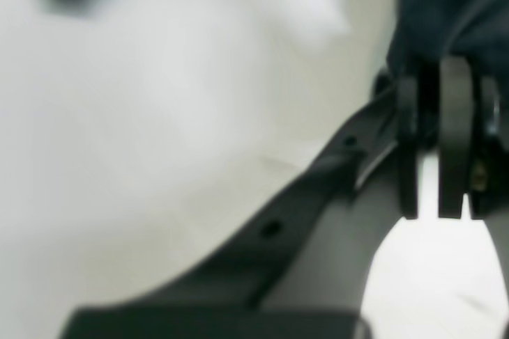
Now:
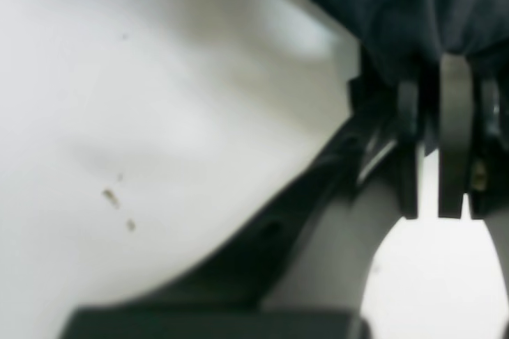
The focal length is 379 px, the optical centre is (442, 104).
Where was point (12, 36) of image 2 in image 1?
[284, 17]
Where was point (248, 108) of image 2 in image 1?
hidden
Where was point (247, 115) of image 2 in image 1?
hidden
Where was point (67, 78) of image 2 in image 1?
[314, 65]
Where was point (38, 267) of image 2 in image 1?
[211, 212]
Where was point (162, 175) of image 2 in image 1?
hidden
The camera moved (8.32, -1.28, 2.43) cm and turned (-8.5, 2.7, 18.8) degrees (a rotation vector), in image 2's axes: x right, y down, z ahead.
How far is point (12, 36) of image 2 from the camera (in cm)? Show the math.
In image 1: (284, 17)
Lens distortion: too large to triangulate
Estimated depth: about 16.4 cm
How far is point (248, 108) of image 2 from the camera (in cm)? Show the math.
In image 1: hidden, so can't triangulate
Estimated depth: about 16.5 cm
